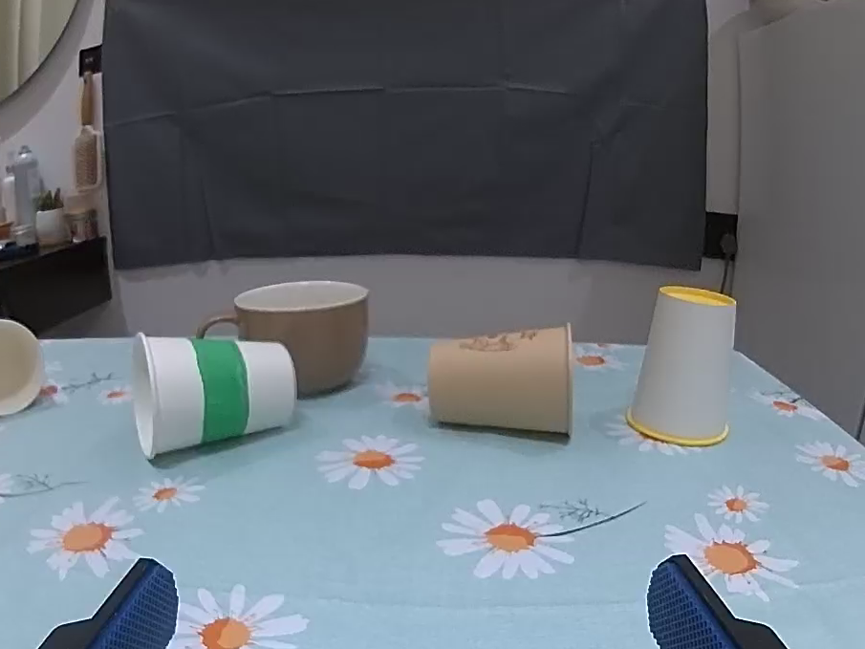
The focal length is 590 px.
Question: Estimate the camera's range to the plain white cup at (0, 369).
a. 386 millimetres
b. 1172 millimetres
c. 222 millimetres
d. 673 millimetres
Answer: a

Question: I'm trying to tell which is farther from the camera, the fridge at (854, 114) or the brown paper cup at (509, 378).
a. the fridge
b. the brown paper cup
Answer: a

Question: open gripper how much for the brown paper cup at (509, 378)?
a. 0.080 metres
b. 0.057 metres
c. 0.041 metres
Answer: b

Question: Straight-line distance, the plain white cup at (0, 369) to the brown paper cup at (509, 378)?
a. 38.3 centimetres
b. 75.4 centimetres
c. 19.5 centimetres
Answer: a

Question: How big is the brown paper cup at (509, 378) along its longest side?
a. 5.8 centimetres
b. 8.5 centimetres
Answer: b

